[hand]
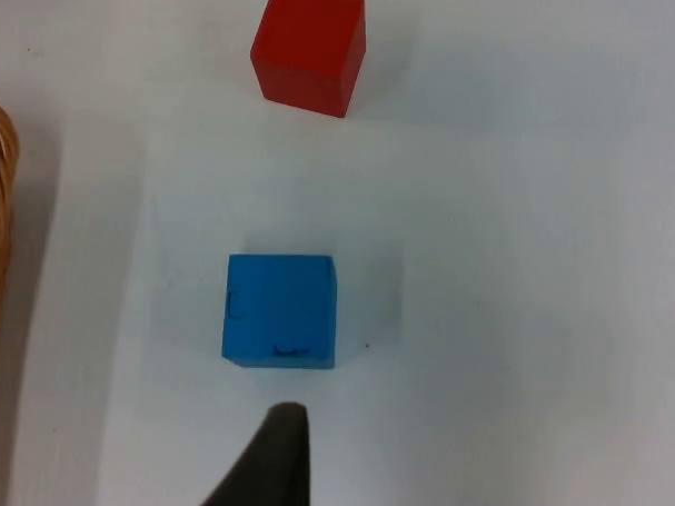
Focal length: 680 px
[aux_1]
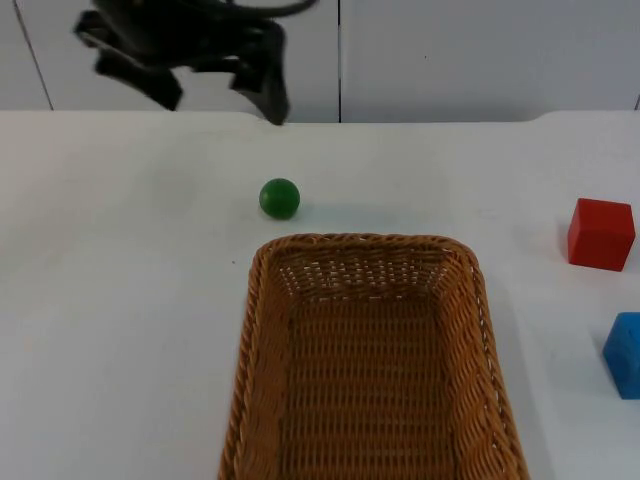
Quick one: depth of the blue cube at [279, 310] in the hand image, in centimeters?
The camera is 31.0 centimeters from the blue cube at [279, 310] in the hand image.

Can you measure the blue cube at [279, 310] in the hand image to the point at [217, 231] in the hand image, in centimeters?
About 8.7 centimeters apart.

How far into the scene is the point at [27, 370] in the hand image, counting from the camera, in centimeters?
Approximately 36.0 centimeters.

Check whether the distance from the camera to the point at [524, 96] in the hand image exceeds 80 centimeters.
no

